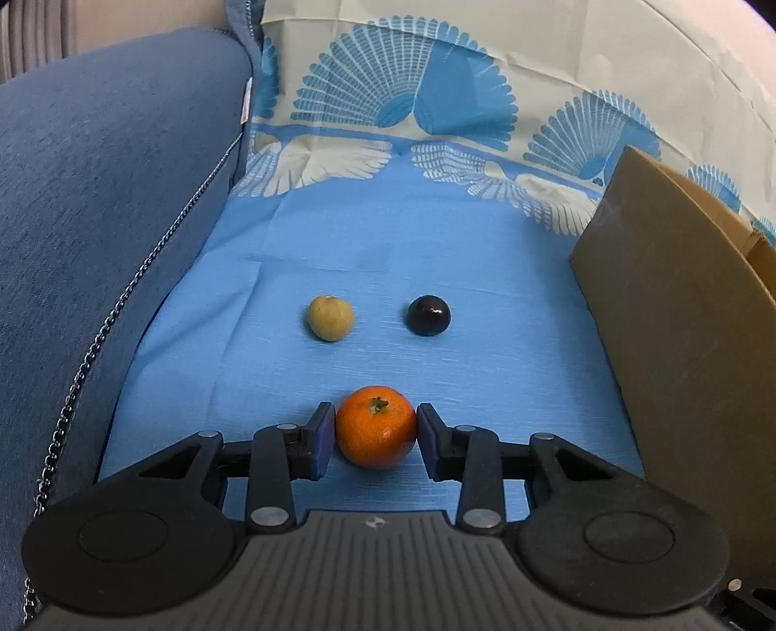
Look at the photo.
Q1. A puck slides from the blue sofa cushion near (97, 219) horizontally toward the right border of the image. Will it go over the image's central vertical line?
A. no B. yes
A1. B

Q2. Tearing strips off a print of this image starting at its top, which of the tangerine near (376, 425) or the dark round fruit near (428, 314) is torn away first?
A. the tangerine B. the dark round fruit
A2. B

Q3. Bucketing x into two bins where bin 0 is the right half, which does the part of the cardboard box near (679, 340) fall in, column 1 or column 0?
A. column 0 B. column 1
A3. A

